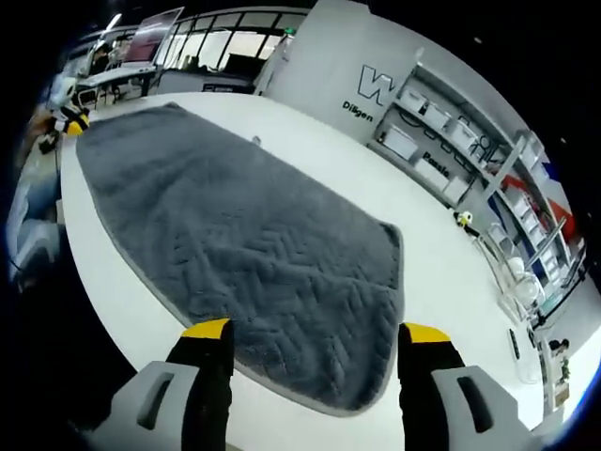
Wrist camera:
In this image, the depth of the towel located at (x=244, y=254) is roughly 0.185 metres.
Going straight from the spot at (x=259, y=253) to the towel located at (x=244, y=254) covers 0.016 metres.
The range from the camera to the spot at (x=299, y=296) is 0.176 metres.
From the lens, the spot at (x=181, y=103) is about 0.451 metres away.
